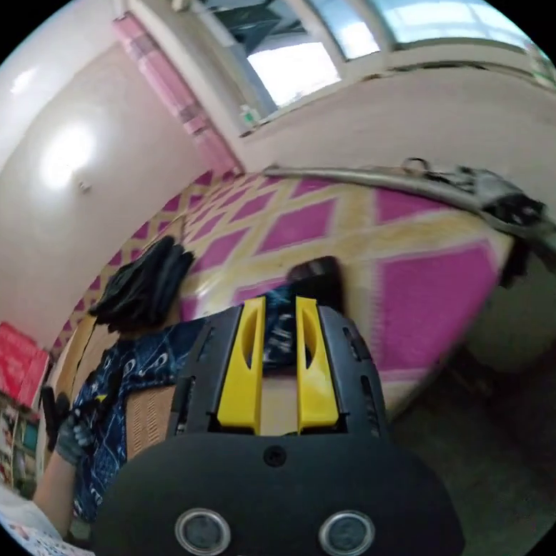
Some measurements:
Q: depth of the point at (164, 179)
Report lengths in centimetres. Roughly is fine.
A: 163 cm
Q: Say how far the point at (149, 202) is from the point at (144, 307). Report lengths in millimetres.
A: 1715 mm
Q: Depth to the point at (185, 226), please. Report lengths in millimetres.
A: 1289 mm
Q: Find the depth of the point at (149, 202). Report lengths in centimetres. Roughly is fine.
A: 167 cm
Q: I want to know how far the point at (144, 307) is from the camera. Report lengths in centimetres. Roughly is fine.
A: 45 cm
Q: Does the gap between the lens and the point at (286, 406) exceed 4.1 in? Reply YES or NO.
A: YES
